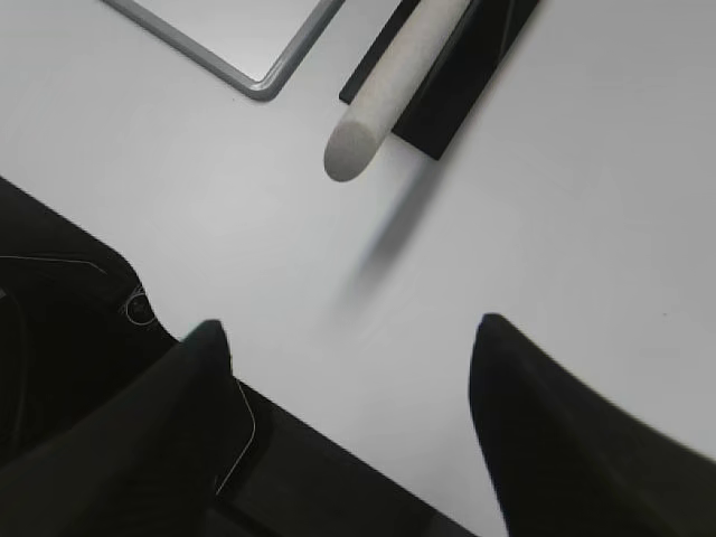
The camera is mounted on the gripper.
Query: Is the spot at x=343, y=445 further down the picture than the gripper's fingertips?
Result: yes
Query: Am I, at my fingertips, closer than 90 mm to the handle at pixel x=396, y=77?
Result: no
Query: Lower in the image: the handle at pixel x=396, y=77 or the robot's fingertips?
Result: the robot's fingertips
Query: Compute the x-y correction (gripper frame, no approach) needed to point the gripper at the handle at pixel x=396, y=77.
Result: right: 18 mm, up: 46 mm
